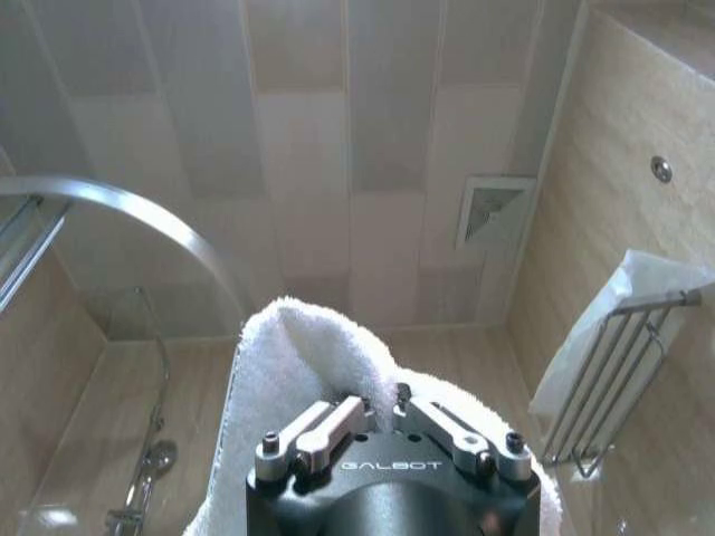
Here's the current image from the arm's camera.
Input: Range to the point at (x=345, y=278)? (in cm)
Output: 157.8 cm
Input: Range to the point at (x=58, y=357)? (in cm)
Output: 143.0 cm
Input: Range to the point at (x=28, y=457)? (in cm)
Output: 128.0 cm
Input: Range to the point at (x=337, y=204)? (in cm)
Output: 139.0 cm
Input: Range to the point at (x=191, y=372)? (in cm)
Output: 162.4 cm
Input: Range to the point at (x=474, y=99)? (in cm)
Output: 121.6 cm
